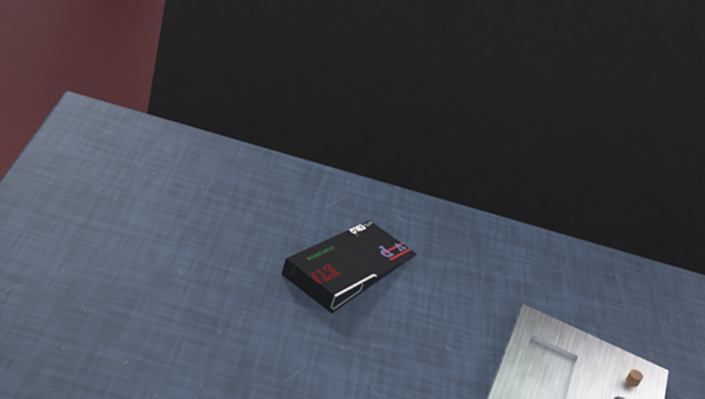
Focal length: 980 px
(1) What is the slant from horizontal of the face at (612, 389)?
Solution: Around 0 degrees.
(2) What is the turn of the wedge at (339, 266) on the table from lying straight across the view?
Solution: Around 52 degrees.
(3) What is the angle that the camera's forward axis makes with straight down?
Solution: Around 54 degrees.
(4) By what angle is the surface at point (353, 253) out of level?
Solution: Around 8 degrees.
